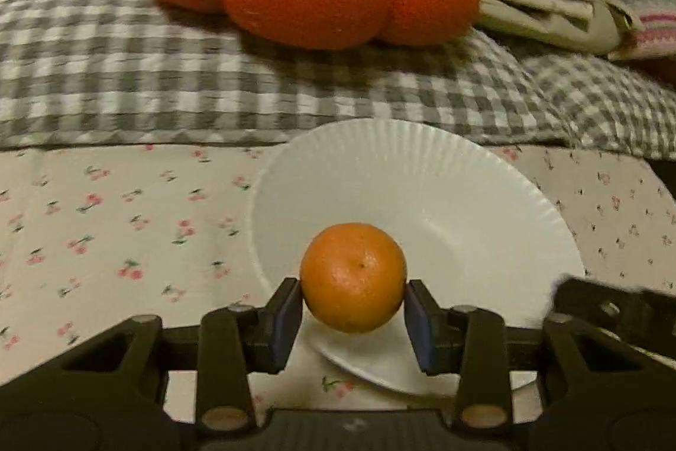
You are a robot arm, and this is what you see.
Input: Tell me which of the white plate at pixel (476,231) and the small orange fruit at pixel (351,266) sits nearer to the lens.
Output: The small orange fruit
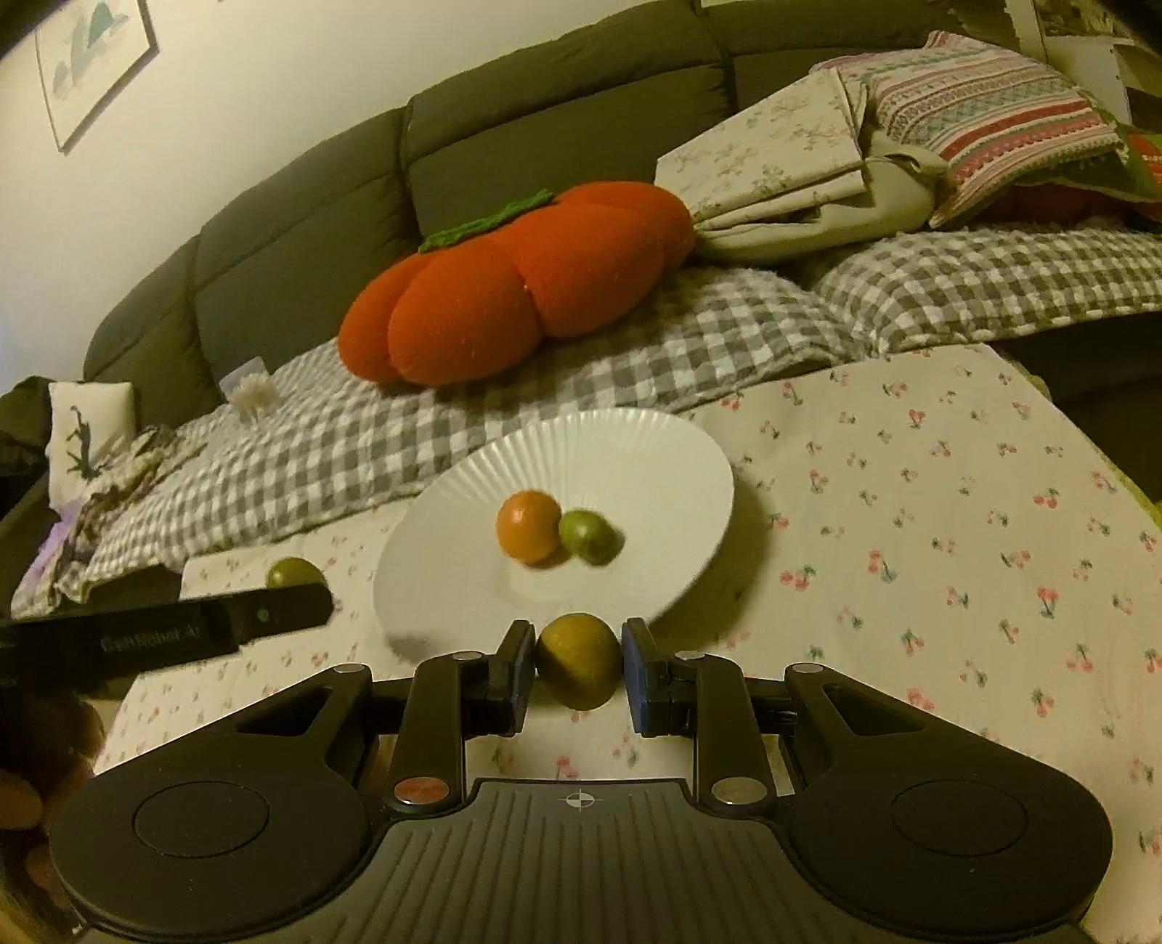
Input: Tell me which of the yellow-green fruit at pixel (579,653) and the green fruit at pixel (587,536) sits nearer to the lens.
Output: The yellow-green fruit
